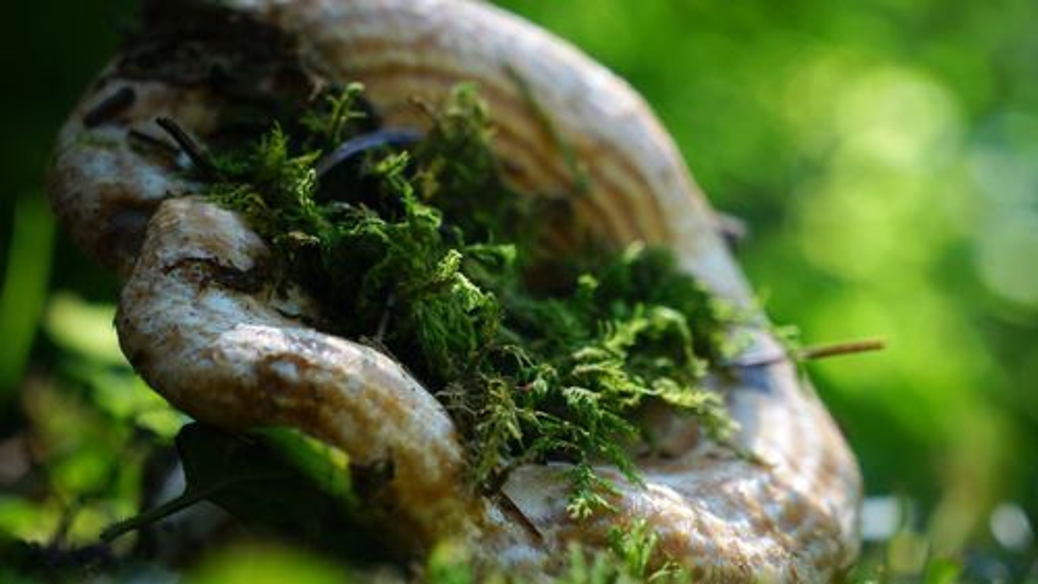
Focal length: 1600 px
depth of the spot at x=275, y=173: 174 mm
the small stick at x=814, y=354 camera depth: 206 mm
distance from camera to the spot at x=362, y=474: 147 mm
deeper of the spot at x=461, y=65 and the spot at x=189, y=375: the spot at x=461, y=65
